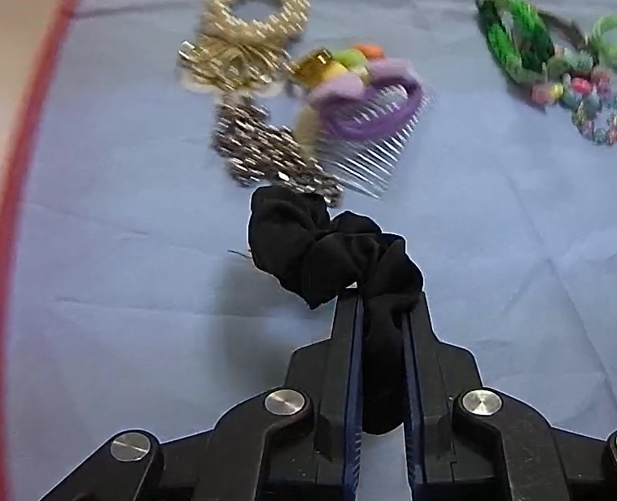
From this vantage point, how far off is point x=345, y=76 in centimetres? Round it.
I'd estimate 20 cm.
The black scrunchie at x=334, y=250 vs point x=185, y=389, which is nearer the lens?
The black scrunchie at x=334, y=250, by the look of it.
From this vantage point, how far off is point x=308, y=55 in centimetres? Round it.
Roughly 23 cm from the viewpoint.
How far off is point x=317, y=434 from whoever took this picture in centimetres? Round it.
Approximately 8 cm.
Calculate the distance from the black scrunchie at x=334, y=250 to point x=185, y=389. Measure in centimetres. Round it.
Around 8 cm.
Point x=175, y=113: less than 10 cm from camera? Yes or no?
No
